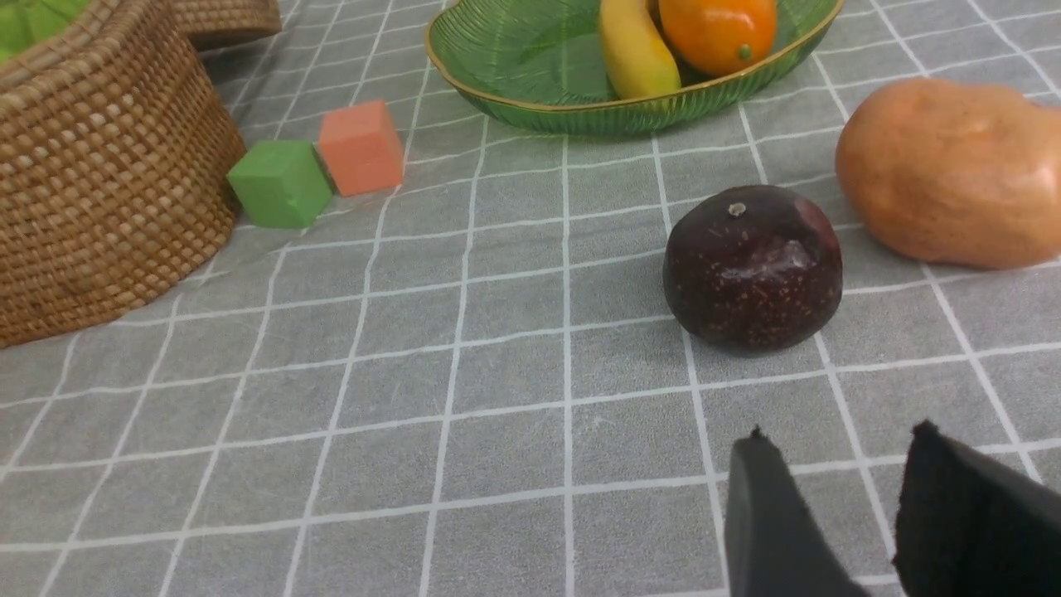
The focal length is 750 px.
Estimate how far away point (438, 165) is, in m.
0.432
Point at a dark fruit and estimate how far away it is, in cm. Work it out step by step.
Position in the image: (753, 269)
Edges: (663, 279), (841, 258)
Span in pixels = √((841 − 663)² + (279 − 258)²) = 179 px
Actual span ≈ 6.2 cm
Depth = focal length × actual span ÷ span in pixels = 750 × 6.2 ÷ 179 = 26.0 cm
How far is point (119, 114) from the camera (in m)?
0.351
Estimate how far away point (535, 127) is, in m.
0.414
